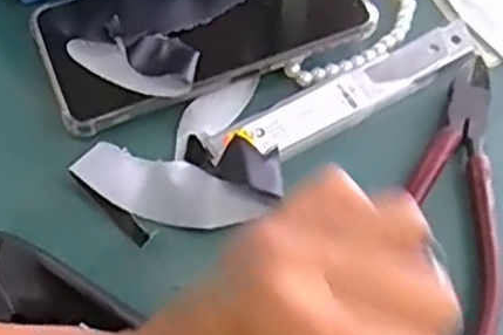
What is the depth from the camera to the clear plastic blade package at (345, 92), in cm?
37.7
